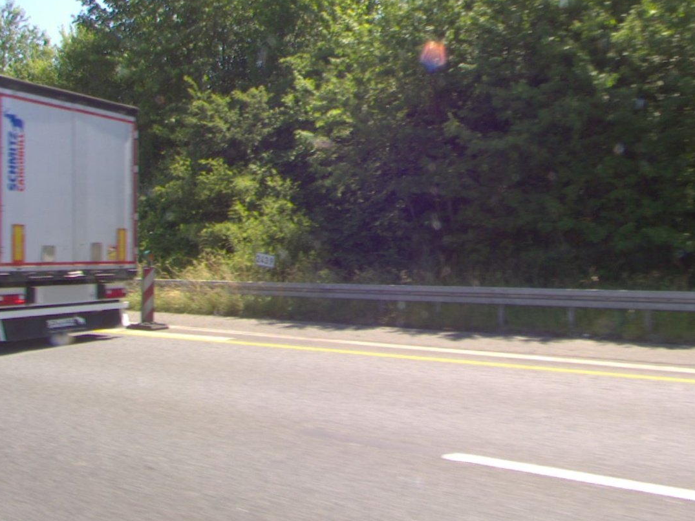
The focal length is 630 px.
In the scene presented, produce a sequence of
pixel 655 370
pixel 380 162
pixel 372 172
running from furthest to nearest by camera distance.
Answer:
pixel 380 162
pixel 372 172
pixel 655 370

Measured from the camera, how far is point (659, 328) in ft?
35.1

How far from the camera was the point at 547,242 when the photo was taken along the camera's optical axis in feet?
56.3

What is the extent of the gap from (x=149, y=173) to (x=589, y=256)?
34.9ft

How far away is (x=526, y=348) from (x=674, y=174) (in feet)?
18.0

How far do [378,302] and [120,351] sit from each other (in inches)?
222

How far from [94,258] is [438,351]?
5.69 m

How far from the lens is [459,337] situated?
11.1 m

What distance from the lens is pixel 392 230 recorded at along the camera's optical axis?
1847 centimetres

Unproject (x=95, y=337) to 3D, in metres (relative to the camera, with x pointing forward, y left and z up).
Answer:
(11.57, 4.47, -1.32)

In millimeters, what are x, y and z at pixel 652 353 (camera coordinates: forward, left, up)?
(9171, -4510, -1315)

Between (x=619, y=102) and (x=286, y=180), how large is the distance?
10533 mm

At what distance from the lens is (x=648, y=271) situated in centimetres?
1415

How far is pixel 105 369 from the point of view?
8.41 meters

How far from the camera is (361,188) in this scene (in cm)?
1824

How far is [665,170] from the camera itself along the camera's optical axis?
12.4 meters

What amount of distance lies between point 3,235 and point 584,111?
10.5 meters

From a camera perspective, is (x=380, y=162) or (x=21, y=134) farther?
(x=380, y=162)

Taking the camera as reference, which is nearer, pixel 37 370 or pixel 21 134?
pixel 37 370

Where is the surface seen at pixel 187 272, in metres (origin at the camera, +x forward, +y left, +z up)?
(17.69, 4.36, -0.30)

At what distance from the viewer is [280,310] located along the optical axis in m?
14.8

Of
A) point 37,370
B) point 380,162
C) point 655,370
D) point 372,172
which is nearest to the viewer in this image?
point 655,370

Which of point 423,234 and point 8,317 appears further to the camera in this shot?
point 423,234
